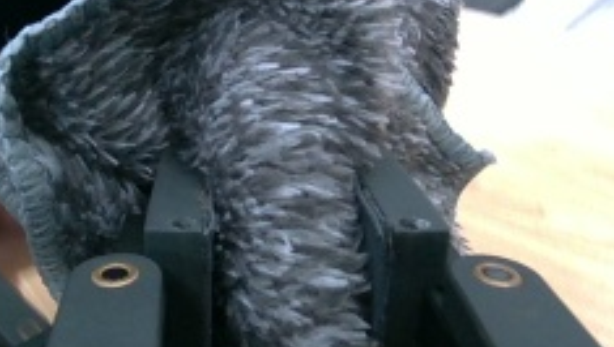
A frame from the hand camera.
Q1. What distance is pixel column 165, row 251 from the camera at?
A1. 7.1 centimetres

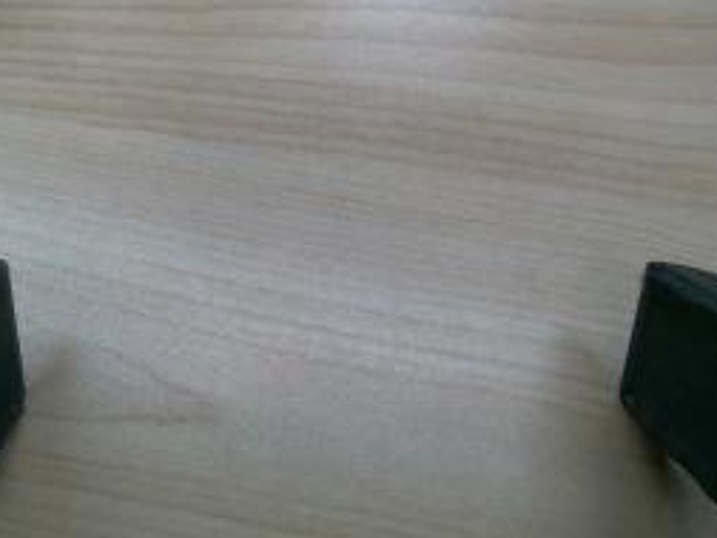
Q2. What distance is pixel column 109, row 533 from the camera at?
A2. 8.5 centimetres

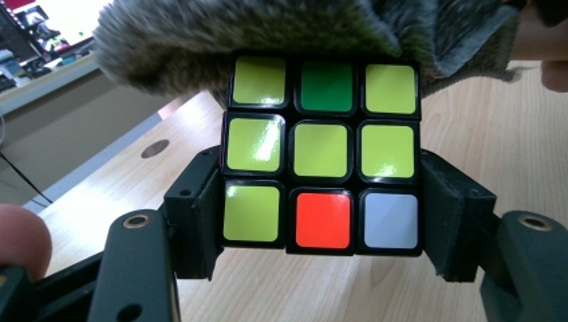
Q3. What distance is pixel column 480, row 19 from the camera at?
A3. 9.5 centimetres

